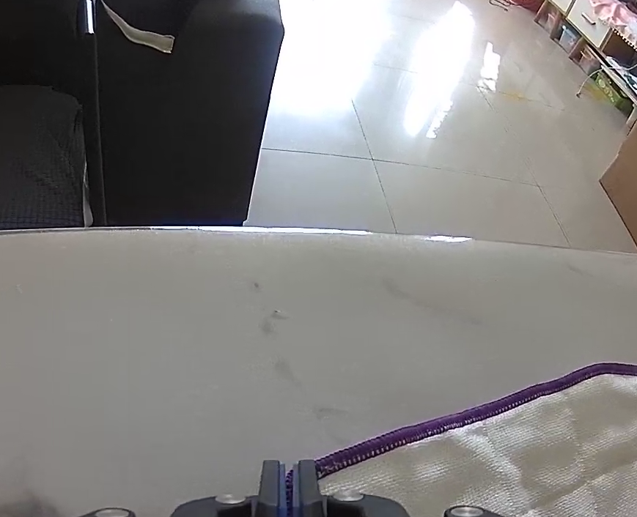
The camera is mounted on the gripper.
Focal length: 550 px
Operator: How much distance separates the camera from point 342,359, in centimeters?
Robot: 21.8
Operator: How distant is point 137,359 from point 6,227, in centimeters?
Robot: 49.6
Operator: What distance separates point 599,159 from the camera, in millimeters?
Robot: 2052
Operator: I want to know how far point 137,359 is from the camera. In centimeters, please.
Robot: 19.6
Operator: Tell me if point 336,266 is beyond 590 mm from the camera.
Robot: no
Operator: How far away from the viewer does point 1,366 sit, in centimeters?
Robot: 17.9
